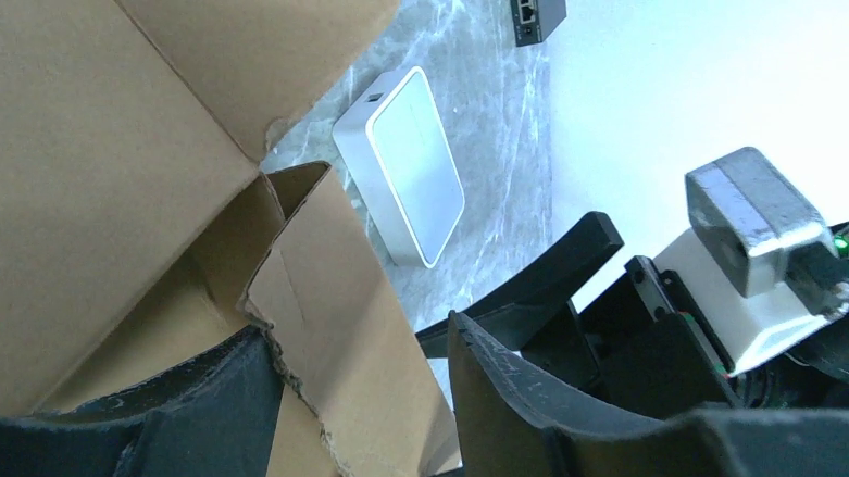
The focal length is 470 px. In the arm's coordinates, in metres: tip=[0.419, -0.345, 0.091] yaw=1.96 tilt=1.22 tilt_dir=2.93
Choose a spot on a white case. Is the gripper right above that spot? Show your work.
White case: at (389, 135)
Where the gripper would land: (353, 317)
Error right in the image ≈ 0.081 m
Error up in the image ≈ 0.084 m
Image right, in the arm's axes = (cos(yaw), sin(yaw)) = (cos(1.96), sin(1.96)) = (-0.379, 0.925)
Image up, in the arm's axes = (-sin(yaw), cos(yaw)) = (-0.925, -0.379)
Move = error right × image right + error up × image up = 0.081 × (-0.379, 0.925) + 0.084 × (-0.925, -0.379) = (-0.108, 0.043) m
Target = tip + move = (0.419, -0.345) + (-0.108, 0.043) = (0.311, -0.302) m
Length of the move = √((-0.108)² + 0.043²) = 0.116 m
Lined up (within 0.02 m)? 0.116 ≥ 0.02, so no
